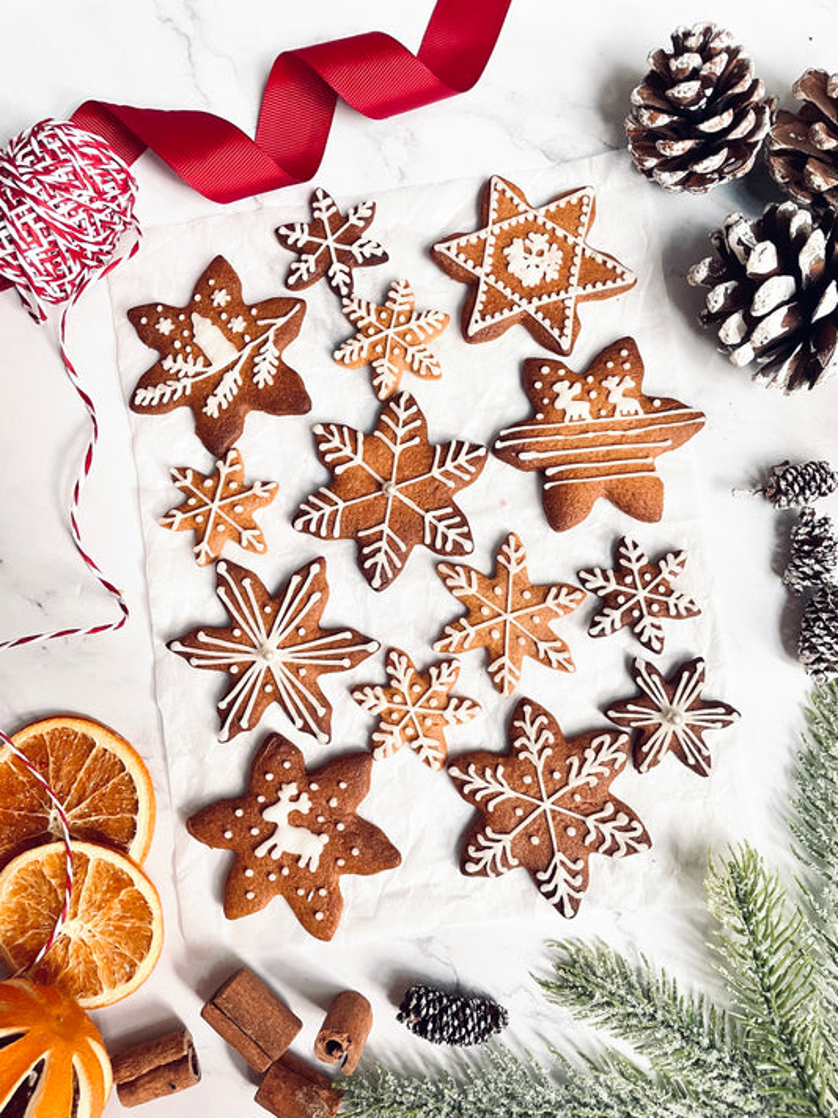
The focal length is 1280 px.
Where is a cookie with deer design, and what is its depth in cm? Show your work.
Pixel: (296, 835)
Edge pixels: (224, 900), (371, 768)
Apparent size = sqrt((371 - 224)**2 + (900 - 768)**2) = 198 px
Real size ~ 8.3 cm
Depth = focal length * real size / apparent size = 1280 * 8.3 / 198 = 53.7 cm
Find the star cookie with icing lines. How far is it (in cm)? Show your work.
Pixel: (546, 805)
Edge pixels: (513, 713), (585, 889)
Apparent size = sqrt((585 - 513)**2 + (889 - 713)**2) = 190 px
Real size ~ 8.0 cm
Depth = focal length * real size / apparent size = 1280 * 8.0 / 190 = 53.9 cm
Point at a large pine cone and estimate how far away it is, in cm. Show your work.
Pixel: (698, 112)
Edge pixels: (679, 189), (714, 24)
Apparent size = sqrt((714 - 679)**2 + (189 - 24)**2) = 169 px
Real size ~ 6.9 cm
Depth = focal length * real size / apparent size = 1280 * 6.9 / 169 = 52.3 cm
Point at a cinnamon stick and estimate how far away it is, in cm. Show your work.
Pixel: (252, 1019)
Edge pixels: (222, 985), (282, 1054)
Apparent size = sqrt((282 - 222)**2 + (1054 - 985)**2) = 91 px
Real size ~ 3.8 cm
Depth = focal length * real size / apparent size = 1280 * 3.8 / 91 = 53.5 cm
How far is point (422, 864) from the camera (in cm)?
54.0
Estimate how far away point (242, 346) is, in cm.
55.7
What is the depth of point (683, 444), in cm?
54.9
